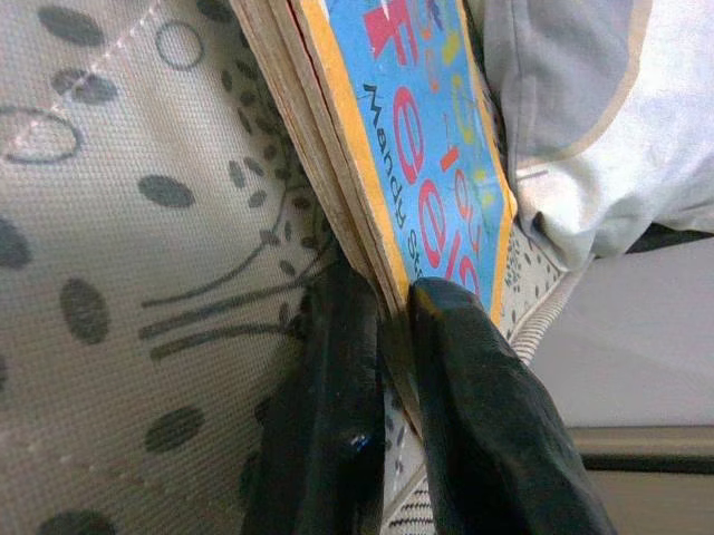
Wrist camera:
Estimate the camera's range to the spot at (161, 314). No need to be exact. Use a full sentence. The camera's distance to the spot at (161, 314) comes out to 72 millimeters.
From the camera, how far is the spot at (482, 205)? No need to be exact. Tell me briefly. The depth of the spot at (482, 205) is 188 millimeters.
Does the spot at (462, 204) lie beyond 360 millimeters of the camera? no
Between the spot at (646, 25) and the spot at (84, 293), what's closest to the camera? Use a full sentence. Of the spot at (646, 25) and the spot at (84, 293), nearest the camera position is the spot at (84, 293).
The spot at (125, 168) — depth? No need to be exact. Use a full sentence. The camera's distance to the spot at (125, 168) comes out to 71 millimeters.
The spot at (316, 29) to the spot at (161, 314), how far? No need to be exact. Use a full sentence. In the real scene, the spot at (316, 29) and the spot at (161, 314) are separated by 54 millimeters, point to point.
